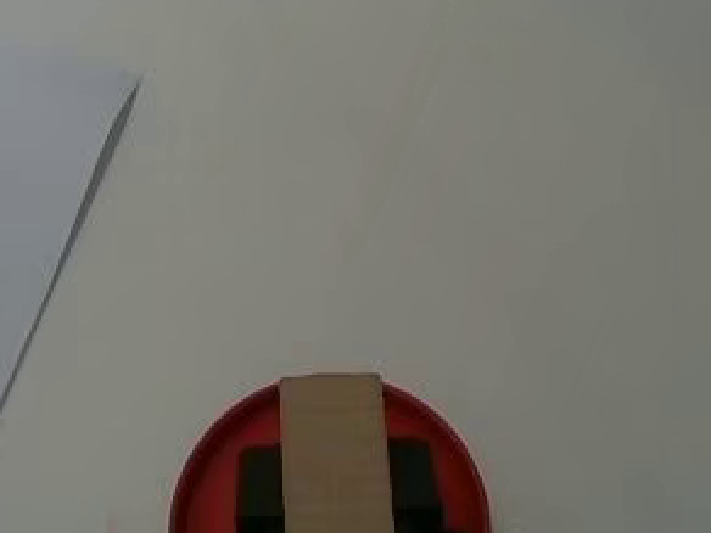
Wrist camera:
### hey which is further back, the spot at (480, 288) or the spot at (269, 458)
the spot at (480, 288)

### In this picture, how far from the camera is the spot at (113, 96)?
approximately 10.7 inches

### From the camera, how far is the spot at (157, 310)?
approximately 9.5 inches

